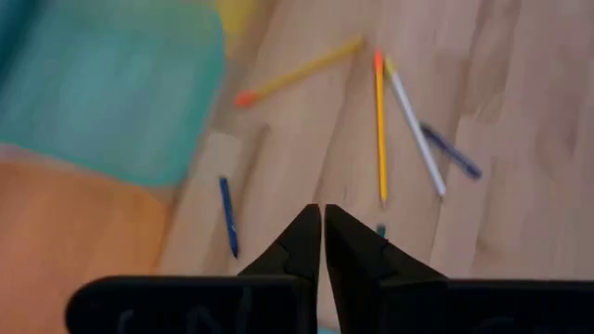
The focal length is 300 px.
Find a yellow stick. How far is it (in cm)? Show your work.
Pixel: (251, 96)
Edge pixels: (236, 104), (362, 40)
Span in pixels = √((362 - 236)² + (104 - 40)²) = 141 px
True span ≈ 17.2 cm
Distance = focal length · true span / span in pixels = 300 · 17.2 / 141 = 36.6 cm
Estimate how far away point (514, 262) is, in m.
0.33
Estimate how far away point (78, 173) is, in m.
0.33
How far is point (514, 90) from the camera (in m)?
0.36
